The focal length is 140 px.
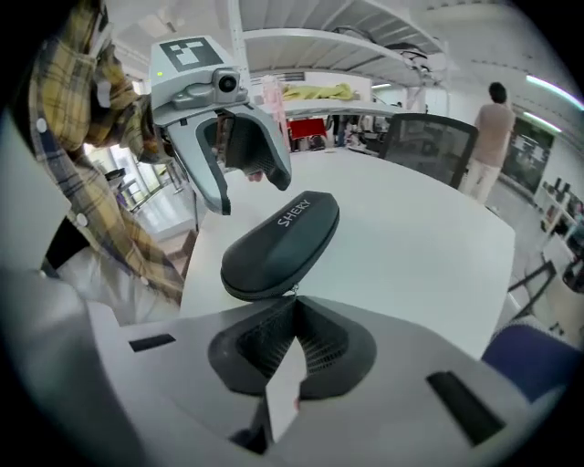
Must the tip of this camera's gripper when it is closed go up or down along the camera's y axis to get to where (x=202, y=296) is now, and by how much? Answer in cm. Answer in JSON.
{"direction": "down", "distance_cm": 3.2}

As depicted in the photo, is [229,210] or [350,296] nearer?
[229,210]

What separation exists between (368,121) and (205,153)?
4340mm

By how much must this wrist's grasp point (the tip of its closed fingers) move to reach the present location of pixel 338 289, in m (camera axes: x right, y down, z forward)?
(0.052, 0.011, 0.028)

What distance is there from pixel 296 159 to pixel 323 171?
0.247 meters

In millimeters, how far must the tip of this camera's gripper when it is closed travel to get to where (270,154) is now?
131

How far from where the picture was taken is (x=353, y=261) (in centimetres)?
15.8

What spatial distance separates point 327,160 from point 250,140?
43.0 cm

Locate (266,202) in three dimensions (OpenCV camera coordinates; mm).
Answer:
(-65, -60, 300)

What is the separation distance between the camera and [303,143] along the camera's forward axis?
10.108 ft

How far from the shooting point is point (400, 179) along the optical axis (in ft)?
0.998

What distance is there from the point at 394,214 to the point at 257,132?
238mm

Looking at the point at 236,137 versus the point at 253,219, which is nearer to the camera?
the point at 236,137

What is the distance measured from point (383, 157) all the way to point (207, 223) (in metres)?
0.926

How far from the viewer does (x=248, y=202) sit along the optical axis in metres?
0.311

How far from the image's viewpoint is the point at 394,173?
33.6 cm

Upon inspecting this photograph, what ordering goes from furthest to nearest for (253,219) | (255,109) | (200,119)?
1. (253,219)
2. (255,109)
3. (200,119)

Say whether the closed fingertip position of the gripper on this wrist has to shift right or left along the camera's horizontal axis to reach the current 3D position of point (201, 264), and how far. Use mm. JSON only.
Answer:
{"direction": "left", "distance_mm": 138}

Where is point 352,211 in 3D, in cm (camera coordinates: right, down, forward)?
(10.0, -3.2, 23.1)

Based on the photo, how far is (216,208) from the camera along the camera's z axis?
93 mm

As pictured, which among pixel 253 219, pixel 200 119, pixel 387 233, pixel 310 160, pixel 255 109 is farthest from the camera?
pixel 310 160

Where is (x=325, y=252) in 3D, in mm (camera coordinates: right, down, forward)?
(38, 30, 174)

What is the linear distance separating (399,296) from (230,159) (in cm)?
26.3

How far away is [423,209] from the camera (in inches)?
8.02

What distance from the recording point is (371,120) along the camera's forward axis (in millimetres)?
2826

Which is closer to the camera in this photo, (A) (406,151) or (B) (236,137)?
(B) (236,137)

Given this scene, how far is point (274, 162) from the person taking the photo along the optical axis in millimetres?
128
